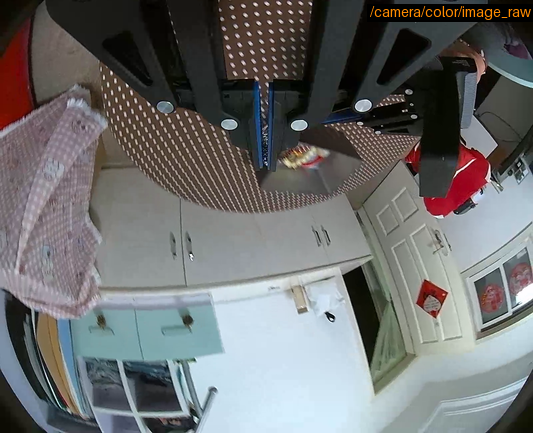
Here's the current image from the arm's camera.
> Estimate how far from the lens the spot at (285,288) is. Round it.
126 centimetres
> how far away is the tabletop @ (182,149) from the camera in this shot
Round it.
27 centimetres
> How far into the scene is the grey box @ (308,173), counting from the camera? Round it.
36 centimetres
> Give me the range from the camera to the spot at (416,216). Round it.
156 centimetres
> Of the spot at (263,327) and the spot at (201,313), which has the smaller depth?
the spot at (201,313)
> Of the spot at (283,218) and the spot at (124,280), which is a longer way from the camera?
the spot at (283,218)
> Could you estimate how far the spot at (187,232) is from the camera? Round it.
88 centimetres
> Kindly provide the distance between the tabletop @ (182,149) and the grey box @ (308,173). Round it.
22 centimetres
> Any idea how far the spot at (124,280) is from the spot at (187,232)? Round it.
36 centimetres
